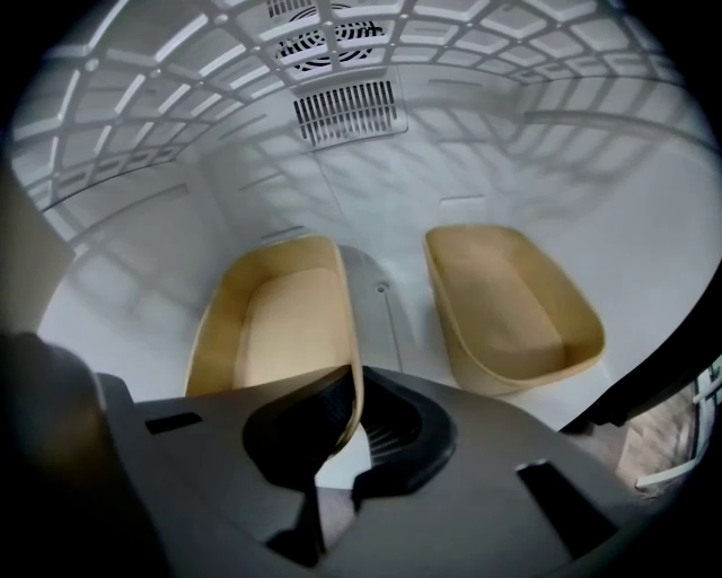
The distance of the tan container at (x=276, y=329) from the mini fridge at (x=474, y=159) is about 26 cm.
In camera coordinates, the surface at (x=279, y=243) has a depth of 15 cm.
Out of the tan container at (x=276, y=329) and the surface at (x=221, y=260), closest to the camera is the tan container at (x=276, y=329).
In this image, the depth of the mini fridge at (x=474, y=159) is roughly 13 cm.
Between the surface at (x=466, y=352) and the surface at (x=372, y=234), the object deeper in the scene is the surface at (x=372, y=234).
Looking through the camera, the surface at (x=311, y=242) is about 15 cm away.
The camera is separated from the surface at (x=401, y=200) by 17 cm.
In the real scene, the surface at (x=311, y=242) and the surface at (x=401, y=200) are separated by 10 cm, point to point.
